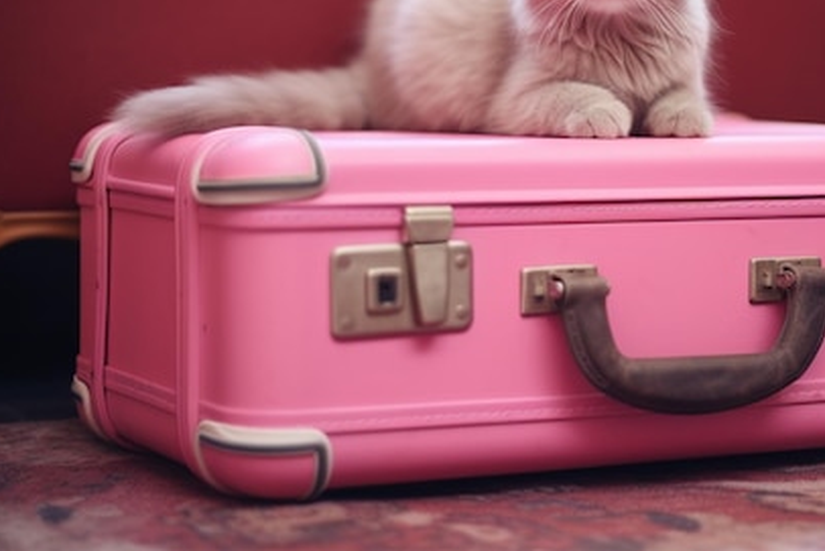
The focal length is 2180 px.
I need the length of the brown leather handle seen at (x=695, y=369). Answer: It measures roughly 14 cm.
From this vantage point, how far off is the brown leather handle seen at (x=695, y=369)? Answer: 123 cm.
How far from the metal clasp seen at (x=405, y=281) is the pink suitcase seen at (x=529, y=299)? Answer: The distance is about 7 cm.
